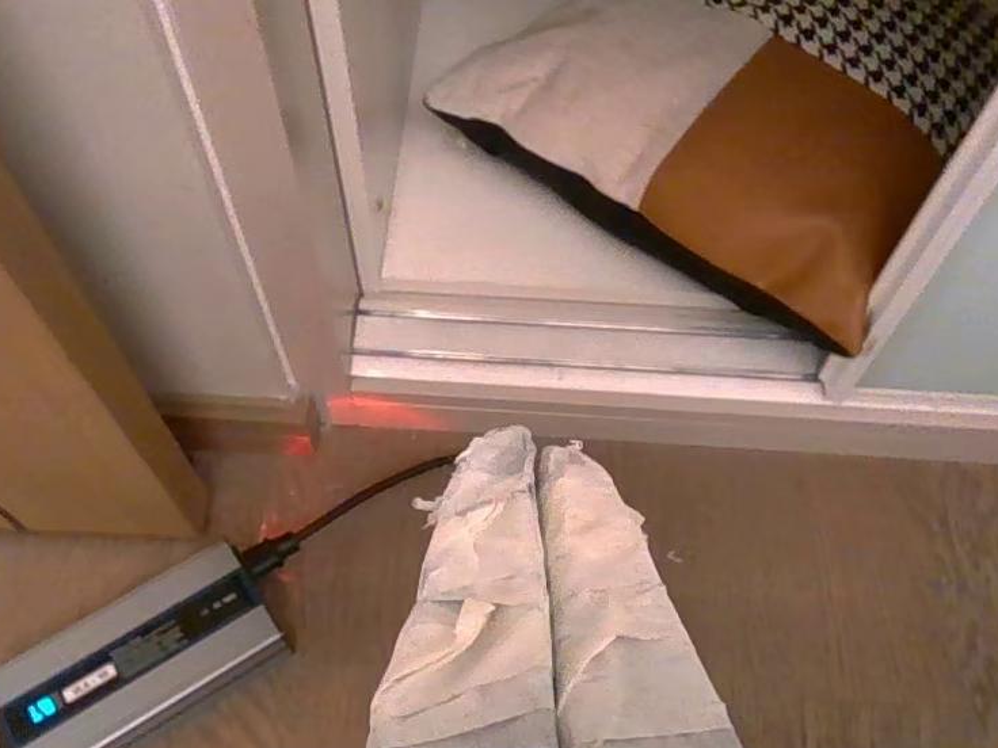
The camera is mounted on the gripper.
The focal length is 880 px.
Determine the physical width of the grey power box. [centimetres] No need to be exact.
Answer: 10 cm
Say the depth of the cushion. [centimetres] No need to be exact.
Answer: 67 cm
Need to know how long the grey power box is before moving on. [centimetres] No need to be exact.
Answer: 21 cm
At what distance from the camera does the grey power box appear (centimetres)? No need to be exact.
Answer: 67 cm
